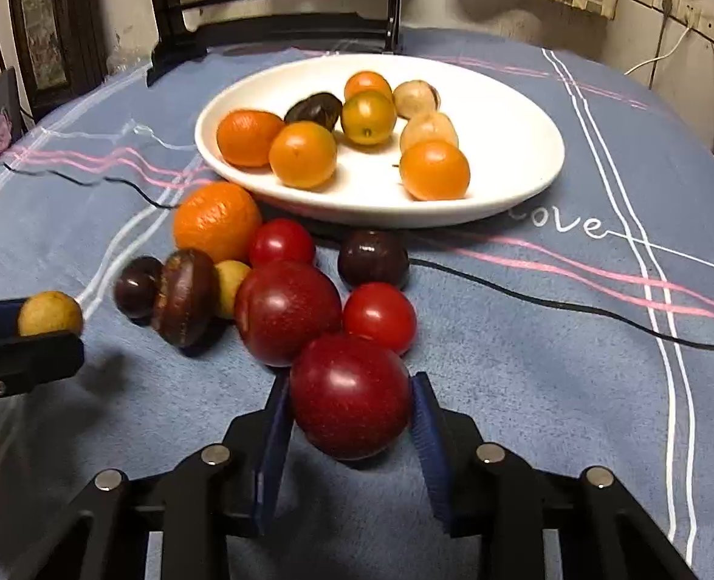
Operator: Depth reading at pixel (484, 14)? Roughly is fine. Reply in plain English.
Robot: The depth is 790 millimetres.
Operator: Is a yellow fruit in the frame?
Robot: yes
